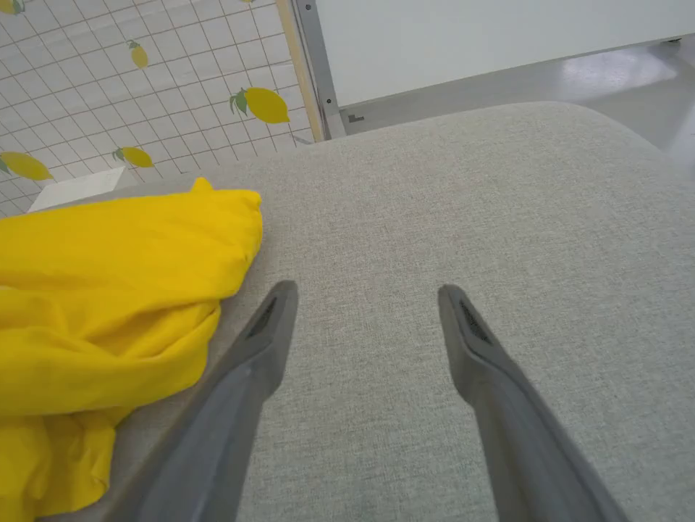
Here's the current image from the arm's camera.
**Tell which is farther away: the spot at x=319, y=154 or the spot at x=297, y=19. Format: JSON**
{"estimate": "spot at x=297, y=19"}

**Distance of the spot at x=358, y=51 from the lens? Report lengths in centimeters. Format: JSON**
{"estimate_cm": 89.5}

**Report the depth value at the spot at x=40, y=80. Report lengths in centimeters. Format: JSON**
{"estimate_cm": 69.0}

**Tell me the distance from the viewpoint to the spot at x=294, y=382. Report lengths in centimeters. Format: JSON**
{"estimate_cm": 18.5}

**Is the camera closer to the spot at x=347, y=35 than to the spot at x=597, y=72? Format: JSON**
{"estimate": true}

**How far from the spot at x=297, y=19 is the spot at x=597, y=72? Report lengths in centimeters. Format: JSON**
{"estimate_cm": 90.2}

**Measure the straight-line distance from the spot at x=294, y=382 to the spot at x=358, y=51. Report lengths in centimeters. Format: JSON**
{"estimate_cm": 92.7}

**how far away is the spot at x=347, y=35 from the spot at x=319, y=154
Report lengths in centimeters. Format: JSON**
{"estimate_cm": 68.3}

